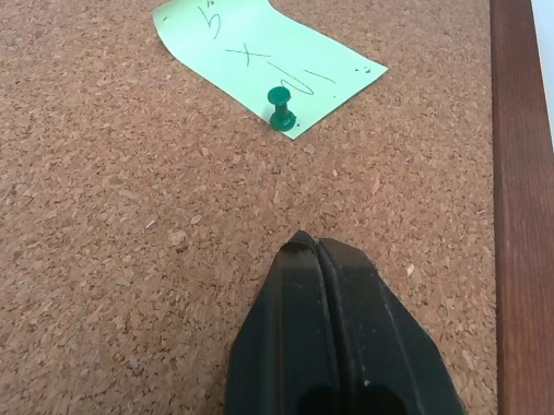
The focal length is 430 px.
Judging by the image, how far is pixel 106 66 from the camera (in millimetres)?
147

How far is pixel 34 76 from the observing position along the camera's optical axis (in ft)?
0.462

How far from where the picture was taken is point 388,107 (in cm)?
14.4

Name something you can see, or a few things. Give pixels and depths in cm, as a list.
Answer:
- pale green note (258, 48): 15.9 cm
- green pushpin (281, 109): 13.0 cm

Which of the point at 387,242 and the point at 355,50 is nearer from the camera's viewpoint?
the point at 387,242

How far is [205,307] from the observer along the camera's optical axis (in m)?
0.096

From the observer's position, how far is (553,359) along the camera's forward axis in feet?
0.302

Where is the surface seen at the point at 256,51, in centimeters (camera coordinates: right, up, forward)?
(-0.8, 5.7, 15.8)

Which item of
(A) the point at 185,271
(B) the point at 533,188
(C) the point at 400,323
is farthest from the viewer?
(B) the point at 533,188

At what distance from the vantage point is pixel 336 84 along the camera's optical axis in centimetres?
14.9

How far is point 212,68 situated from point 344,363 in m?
0.118

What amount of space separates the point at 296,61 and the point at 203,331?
0.104m

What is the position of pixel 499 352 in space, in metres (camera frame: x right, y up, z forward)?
(0.049, -0.032, 0.094)

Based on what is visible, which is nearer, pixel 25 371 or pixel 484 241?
pixel 25 371

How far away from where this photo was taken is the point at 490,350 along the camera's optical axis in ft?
0.310

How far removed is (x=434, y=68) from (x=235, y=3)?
8.3 cm

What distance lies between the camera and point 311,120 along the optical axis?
5.39 inches
